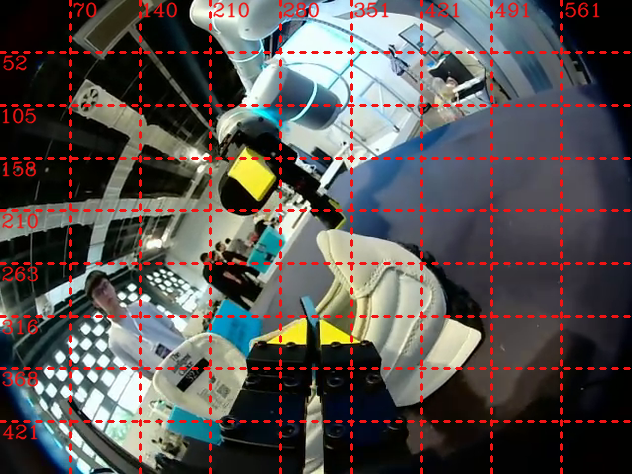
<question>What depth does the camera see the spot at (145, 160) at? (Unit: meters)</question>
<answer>That's 3.63 m.</answer>
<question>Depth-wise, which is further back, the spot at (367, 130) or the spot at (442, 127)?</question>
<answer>the spot at (367, 130)</answer>
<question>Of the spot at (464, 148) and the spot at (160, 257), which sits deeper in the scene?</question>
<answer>Probably the spot at (160, 257).</answer>
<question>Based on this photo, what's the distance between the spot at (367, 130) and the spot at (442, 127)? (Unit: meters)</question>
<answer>Estimated: 3.81 m.</answer>
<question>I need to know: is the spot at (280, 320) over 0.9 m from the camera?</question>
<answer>No</answer>
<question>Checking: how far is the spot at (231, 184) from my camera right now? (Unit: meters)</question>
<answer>The camera is 0.23 m from the spot at (231, 184).</answer>
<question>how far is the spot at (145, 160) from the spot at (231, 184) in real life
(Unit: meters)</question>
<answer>Roughly 5.67 m.</answer>
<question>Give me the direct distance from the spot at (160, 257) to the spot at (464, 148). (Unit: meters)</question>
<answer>8.42 m or so.</answer>
